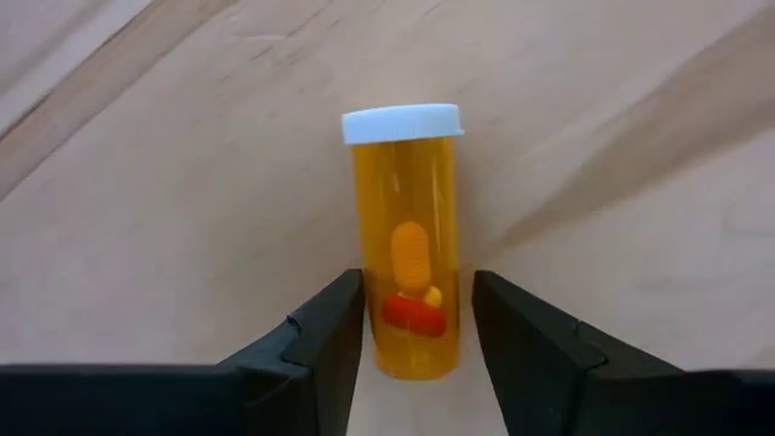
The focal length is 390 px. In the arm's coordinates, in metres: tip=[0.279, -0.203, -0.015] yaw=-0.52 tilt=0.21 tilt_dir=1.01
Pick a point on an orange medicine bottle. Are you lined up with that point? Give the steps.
Orange medicine bottle: pixel (406, 247)
Where the gripper would land: (426, 289)
Error right in the image ≈ -0.006 m
Error up in the image ≈ 0.015 m
Image right, in the arm's axes = (cos(yaw), sin(yaw)) = (cos(-0.52), sin(-0.52)) = (0.868, -0.497)
Image up, in the arm's axes = (-sin(yaw), cos(yaw)) = (0.497, 0.868)
Move = error right × image right + error up × image up = -0.006 × (0.868, -0.497) + 0.015 × (0.497, 0.868) = (0.002, 0.016) m
New position = tip + move = (0.279, -0.203) + (0.002, 0.016) = (0.281, -0.187) m
Length of the move = √(0.002² + 0.016²) = 0.016 m
Lined up (within 0.02 m)? 0.016 < 0.02, so yes
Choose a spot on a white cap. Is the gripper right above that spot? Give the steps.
White cap: pixel (402, 124)
Where the gripper would land: (426, 289)
Error right in the image ≈ -0.007 m
Error up in the image ≈ 0.043 m
Image right, in the arm's axes = (cos(yaw), sin(yaw)) = (cos(-0.52), sin(-0.52)) = (0.868, -0.497)
Image up, in the arm's axes = (-sin(yaw), cos(yaw)) = (0.497, 0.868)
Move = error right × image right + error up × image up = -0.007 × (0.868, -0.497) + 0.043 × (0.497, 0.868) = (0.015, 0.041) m
New position = tip + move = (0.279, -0.203) + (0.015, 0.041) = (0.294, -0.162) m
Length of the move = √(0.015² + 0.041²) = 0.044 m
Lined up (within 0.02 m)? 0.044 ≥ 0.02, so no
